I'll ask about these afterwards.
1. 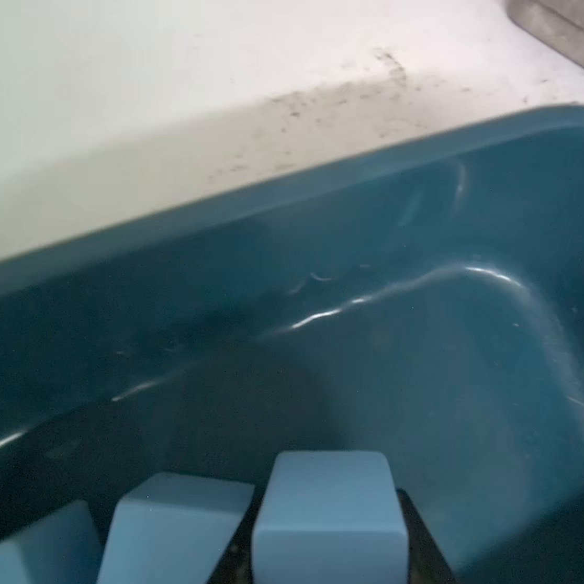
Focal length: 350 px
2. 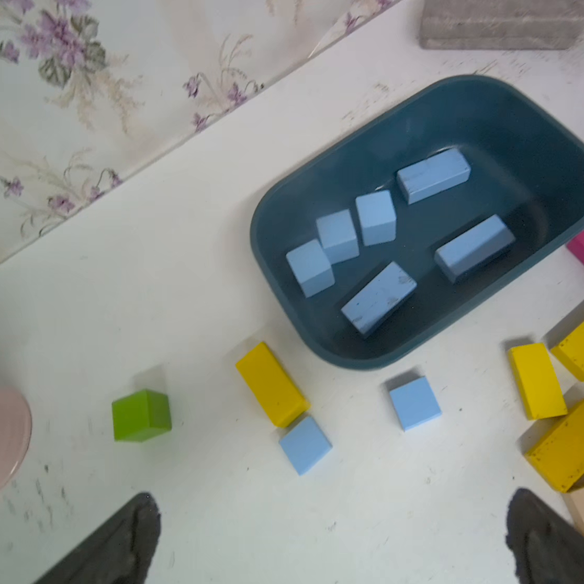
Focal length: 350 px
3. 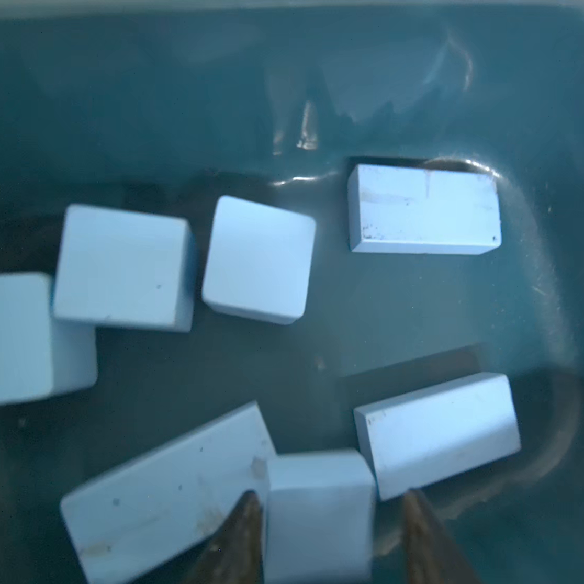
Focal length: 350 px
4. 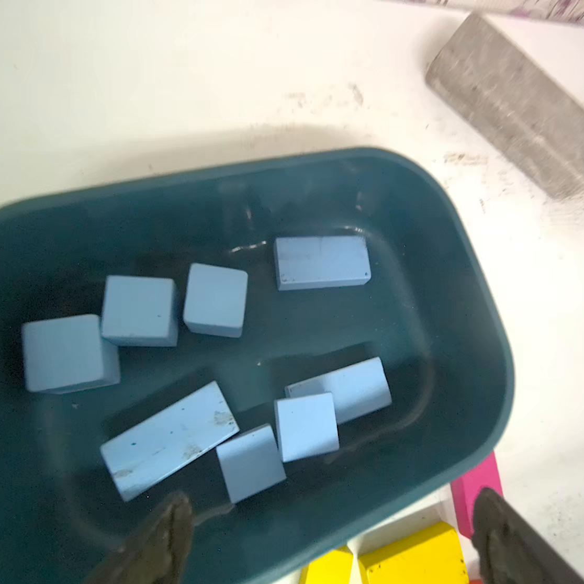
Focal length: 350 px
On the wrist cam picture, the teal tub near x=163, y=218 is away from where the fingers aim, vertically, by 4.3cm up.
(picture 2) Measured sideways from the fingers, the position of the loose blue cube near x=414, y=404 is 6.0cm right.
